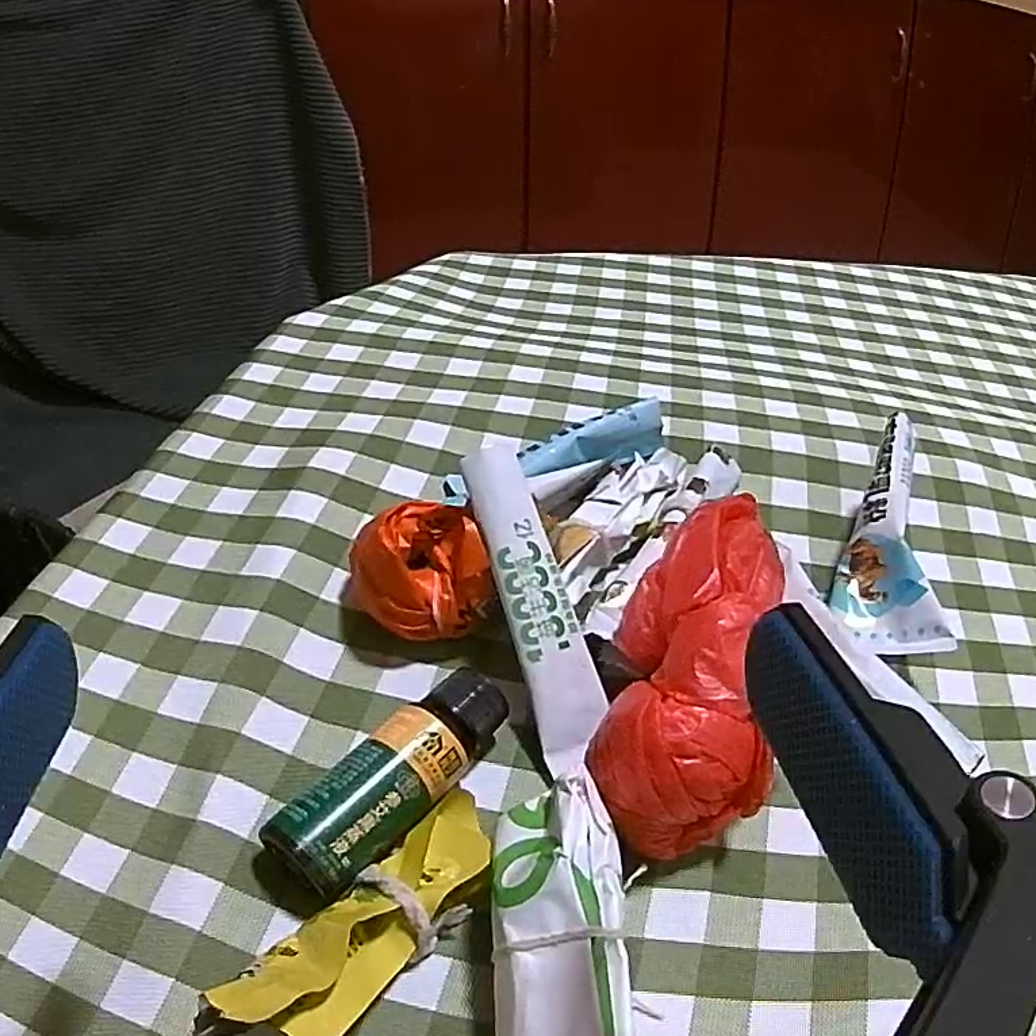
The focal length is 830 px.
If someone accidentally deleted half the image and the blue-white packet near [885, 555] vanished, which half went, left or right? right
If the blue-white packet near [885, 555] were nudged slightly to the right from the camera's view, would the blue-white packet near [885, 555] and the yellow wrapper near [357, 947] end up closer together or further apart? further apart
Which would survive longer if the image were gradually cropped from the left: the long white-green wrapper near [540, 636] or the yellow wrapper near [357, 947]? the long white-green wrapper
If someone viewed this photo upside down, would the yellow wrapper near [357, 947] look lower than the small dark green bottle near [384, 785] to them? no
